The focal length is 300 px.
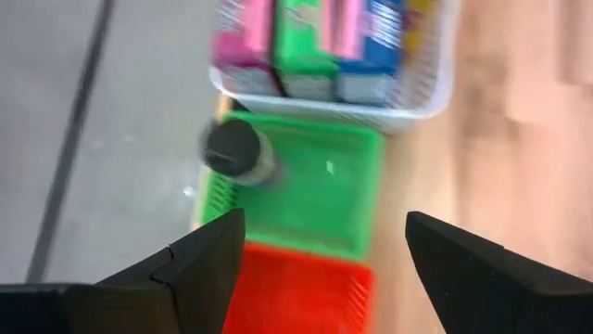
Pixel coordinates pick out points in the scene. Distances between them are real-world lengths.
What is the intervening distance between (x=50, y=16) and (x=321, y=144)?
1838mm

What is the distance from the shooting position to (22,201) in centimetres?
132.7

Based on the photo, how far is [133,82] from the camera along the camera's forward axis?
1.34 meters

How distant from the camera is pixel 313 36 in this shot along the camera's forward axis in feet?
0.69

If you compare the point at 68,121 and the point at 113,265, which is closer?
the point at 113,265

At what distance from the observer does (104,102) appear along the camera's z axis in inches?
52.94

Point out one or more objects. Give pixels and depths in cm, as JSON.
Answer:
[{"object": "dark jar", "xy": [236, 150], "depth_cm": 22.3}, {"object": "white basket", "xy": [408, 96], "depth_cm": 28.0}]

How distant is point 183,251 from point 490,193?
12.30 inches

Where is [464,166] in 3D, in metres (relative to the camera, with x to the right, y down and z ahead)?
(0.168, -0.003, 0.304)

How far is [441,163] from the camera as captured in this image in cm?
30.7

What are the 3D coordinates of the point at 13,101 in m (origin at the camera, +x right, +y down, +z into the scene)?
(-1.362, -0.325, 1.416)

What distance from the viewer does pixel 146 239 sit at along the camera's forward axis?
1210mm

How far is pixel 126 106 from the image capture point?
1.32 metres

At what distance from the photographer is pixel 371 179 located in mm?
262

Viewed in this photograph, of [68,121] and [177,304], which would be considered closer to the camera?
[177,304]

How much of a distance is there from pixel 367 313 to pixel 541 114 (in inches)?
10.32

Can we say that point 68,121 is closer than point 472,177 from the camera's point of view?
No

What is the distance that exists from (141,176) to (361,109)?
1245 millimetres
